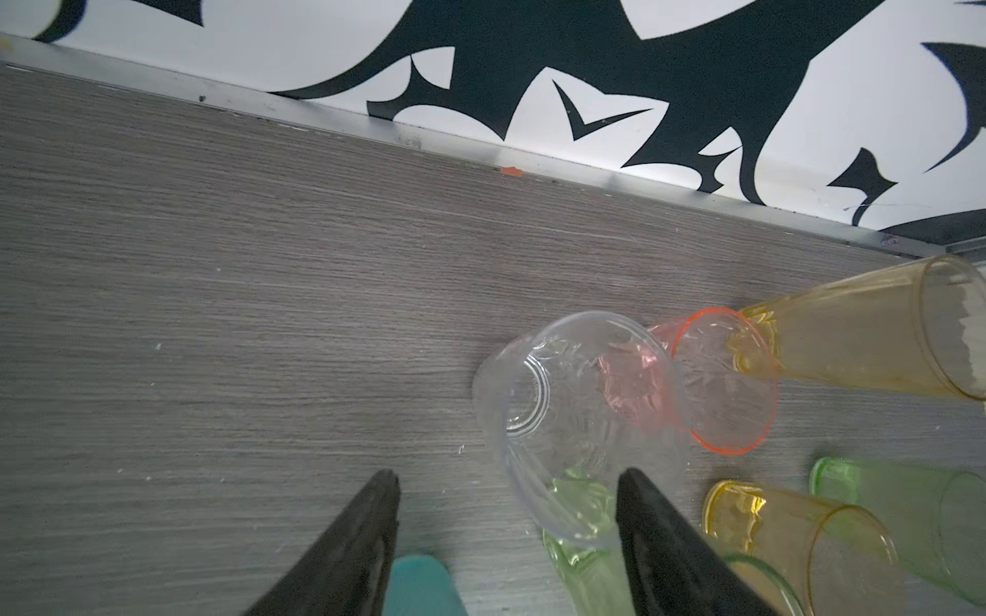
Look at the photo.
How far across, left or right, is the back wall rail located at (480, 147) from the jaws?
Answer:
left by 0.7in
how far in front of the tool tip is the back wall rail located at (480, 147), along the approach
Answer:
10.9in
